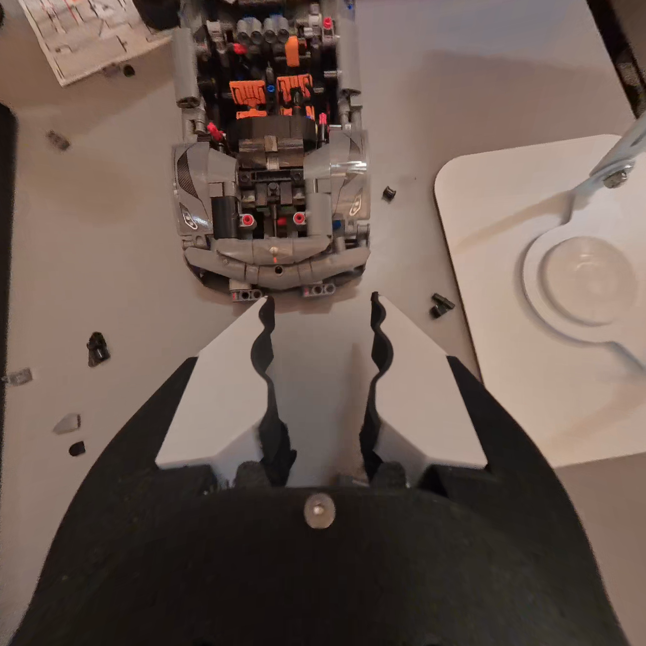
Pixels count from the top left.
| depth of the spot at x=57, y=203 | 212 mm |
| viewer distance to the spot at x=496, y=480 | 58 mm |
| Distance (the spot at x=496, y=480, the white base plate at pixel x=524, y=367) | 159 mm |
